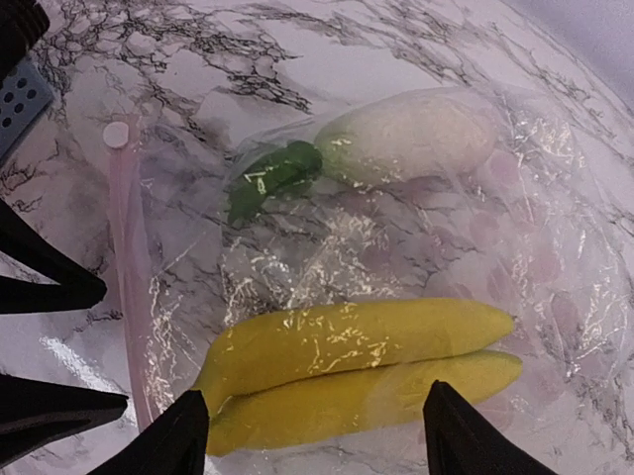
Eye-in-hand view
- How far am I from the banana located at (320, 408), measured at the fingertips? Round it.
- 5 centimetres
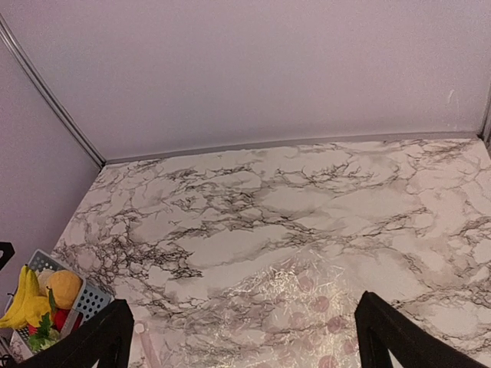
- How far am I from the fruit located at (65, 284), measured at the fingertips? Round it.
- 44 centimetres
